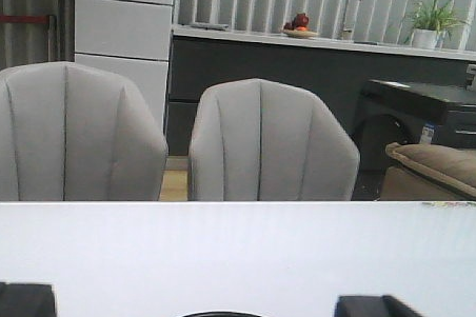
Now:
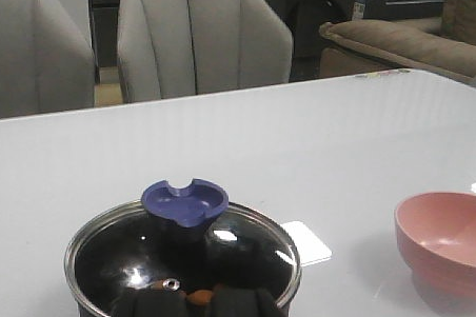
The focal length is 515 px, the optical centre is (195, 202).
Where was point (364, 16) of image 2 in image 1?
[433, 141]
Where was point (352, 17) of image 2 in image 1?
[420, 140]
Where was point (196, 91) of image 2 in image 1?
[258, 194]
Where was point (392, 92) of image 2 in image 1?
[459, 224]
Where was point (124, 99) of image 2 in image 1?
[189, 194]
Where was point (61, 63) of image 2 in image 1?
[136, 154]
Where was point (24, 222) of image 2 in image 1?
[84, 308]
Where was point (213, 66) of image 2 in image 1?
[277, 173]
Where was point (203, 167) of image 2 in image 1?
[261, 277]
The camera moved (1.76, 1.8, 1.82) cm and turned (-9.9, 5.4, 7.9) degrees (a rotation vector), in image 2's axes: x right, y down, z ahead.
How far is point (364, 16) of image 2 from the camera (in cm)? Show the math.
In image 1: (433, 141)
Lens distortion: small
Without the rotation = (433, 141) rotated by (9.9, -5.4, -7.9) degrees = (368, 23)
Parallax in y = 23 - 16 = 7 px, too small to triangulate
Depth by eye ≈ 197.5 cm
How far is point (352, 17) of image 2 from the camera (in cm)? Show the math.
In image 1: (420, 140)
Lens distortion: small
Without the rotation = (420, 140) rotated by (9.9, -5.4, -7.9) degrees = (356, 23)
Parallax in y = 23 - 17 = 6 px, too small to triangulate
Depth by eye ≈ 201.7 cm
